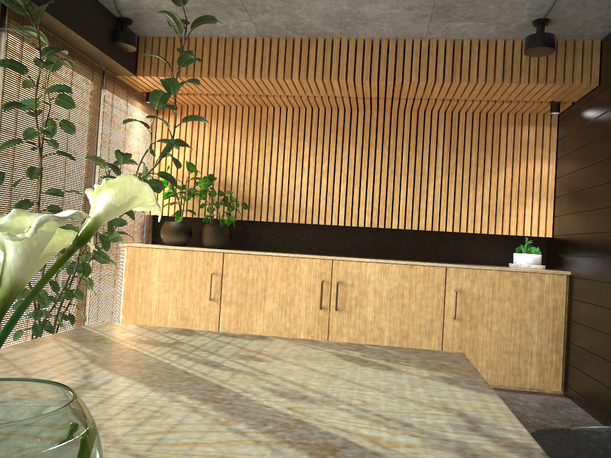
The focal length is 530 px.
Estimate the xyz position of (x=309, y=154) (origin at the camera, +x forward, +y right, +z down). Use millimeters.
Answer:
(6707, 57, -942)

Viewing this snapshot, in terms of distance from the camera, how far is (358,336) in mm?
5749

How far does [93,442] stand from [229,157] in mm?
6103

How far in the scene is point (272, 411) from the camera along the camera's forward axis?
1.45 metres

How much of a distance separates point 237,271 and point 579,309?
355 centimetres

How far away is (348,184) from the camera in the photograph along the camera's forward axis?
643 centimetres

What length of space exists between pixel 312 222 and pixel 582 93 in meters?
3.19

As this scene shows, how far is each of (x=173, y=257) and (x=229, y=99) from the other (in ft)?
6.53

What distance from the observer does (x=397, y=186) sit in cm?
635

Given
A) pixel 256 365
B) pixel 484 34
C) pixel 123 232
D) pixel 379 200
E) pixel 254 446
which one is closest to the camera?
pixel 254 446

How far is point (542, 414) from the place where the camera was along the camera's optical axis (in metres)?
4.73

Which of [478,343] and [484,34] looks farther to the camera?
[478,343]

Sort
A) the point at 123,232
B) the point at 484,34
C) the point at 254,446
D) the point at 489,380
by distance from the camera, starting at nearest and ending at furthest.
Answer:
the point at 254,446
the point at 123,232
the point at 484,34
the point at 489,380

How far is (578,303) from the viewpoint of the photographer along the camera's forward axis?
205 inches

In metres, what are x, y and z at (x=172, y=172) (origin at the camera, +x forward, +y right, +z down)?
(6.73, -1.70, -0.72)

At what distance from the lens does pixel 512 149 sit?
6188 mm

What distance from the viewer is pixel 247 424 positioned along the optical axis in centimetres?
134

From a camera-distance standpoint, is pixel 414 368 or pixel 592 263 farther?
pixel 592 263

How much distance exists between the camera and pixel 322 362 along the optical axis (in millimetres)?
2085

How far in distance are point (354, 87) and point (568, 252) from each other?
2.85 m

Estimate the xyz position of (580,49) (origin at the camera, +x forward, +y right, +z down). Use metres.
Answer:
(5.04, 2.62, -1.71)

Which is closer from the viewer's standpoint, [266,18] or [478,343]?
[266,18]

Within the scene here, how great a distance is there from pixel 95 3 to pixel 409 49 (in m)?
2.98
